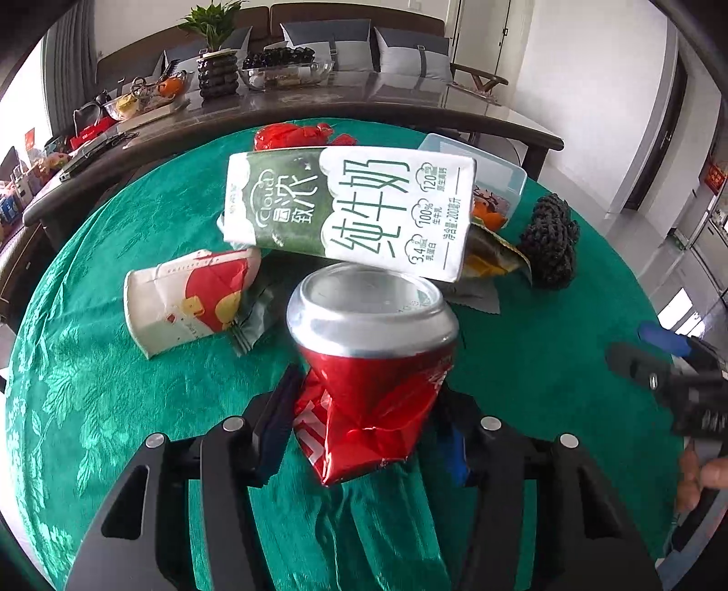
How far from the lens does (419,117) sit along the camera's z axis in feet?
1.341

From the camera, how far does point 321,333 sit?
0.254 feet

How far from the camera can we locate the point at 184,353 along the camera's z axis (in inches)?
4.88

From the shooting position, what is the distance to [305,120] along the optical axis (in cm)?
34.7

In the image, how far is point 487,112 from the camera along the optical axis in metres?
0.488

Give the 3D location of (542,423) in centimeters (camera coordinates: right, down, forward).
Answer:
(9.4, 6.2, 11.6)

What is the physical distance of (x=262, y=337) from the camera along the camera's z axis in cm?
13.3

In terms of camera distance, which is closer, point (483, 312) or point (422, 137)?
point (483, 312)

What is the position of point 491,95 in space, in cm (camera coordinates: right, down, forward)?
(84.6, -138.9, 132.0)

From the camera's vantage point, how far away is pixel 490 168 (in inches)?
7.04

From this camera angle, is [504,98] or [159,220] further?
[504,98]

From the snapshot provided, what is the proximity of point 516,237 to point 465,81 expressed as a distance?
2207 millimetres

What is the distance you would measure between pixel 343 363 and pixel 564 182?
2509mm

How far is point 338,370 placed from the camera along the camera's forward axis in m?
0.074

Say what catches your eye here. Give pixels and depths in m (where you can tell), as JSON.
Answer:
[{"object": "clear plastic box", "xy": [482, 170]}, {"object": "red bag", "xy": [291, 134], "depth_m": 0.250}, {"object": "green tablecloth", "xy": [114, 400]}, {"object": "crushed red can", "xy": [369, 364], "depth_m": 0.074}, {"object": "green-and-white milk carton", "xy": [351, 214], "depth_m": 0.099}, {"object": "long dark table", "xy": [319, 105], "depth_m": 0.356}]

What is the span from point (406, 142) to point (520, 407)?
1.139ft

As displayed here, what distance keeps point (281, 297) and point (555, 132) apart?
9.263 feet

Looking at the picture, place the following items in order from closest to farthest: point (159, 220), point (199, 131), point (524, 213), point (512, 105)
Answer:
point (159, 220) < point (524, 213) < point (199, 131) < point (512, 105)
